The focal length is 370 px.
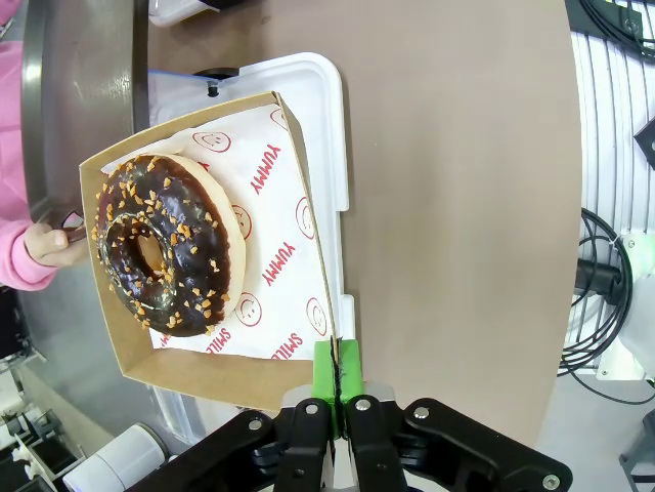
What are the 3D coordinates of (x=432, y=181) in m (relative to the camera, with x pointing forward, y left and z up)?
(0.379, -0.112, 0.073)

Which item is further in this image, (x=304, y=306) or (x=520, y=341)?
(x=520, y=341)

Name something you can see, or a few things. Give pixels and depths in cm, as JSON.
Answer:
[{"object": "cardboard tray", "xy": [298, 154], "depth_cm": 13.8}]

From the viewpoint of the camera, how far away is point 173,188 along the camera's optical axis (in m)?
0.141

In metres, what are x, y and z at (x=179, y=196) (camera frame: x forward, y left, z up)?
(0.140, 0.059, 0.022)

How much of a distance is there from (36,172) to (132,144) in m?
0.346

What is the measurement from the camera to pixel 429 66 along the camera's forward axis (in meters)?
0.347

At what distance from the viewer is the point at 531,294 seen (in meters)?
0.363

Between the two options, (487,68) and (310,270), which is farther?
(487,68)

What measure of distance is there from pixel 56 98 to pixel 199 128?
32.6 cm

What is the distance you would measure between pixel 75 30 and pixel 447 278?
0.500m

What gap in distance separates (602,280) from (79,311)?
331.0 centimetres

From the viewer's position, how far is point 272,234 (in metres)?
0.158

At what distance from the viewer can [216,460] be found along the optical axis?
8.1cm

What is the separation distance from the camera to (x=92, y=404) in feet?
9.906

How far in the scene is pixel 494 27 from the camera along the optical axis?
30.7 centimetres

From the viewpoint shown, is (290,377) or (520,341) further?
(520,341)

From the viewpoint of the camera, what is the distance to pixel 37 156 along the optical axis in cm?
35.7
